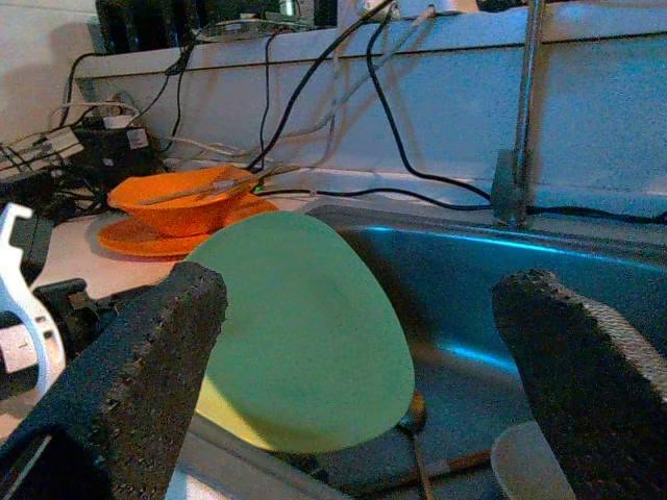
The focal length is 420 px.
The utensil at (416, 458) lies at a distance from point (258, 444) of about 203 millimeters.
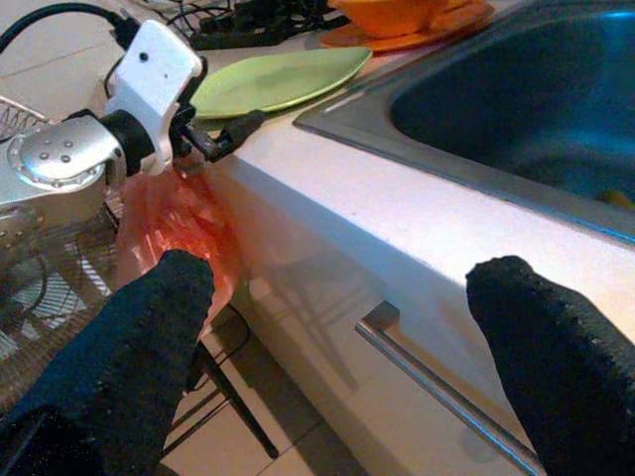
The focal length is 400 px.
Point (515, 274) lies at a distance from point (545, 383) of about 23 millimeters.
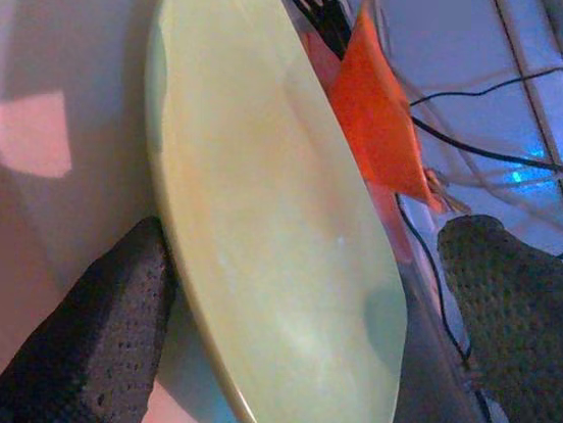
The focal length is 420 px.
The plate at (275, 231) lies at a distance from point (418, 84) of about 421 millimeters.
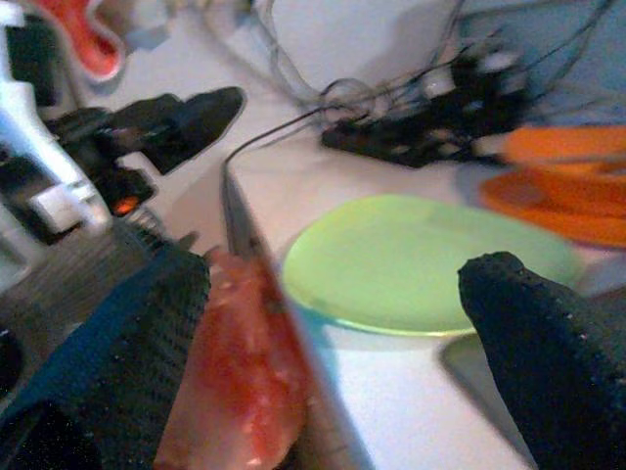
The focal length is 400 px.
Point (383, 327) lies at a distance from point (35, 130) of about 231 millimeters.
